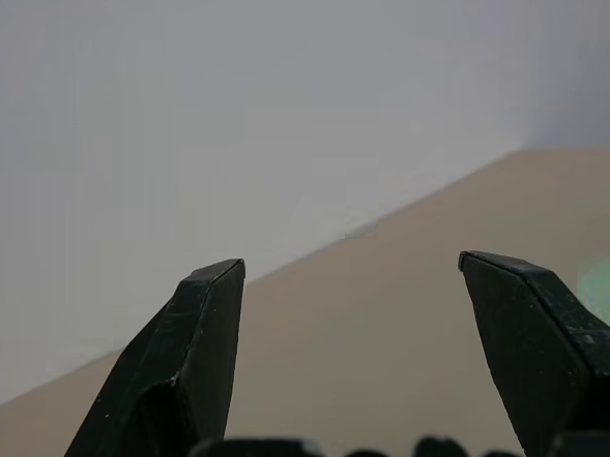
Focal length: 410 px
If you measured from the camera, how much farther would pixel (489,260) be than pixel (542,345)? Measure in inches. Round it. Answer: 1 in
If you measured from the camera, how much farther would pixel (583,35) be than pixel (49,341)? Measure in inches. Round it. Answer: 10 in
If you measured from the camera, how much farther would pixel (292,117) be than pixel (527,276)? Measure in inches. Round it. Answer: 21 in
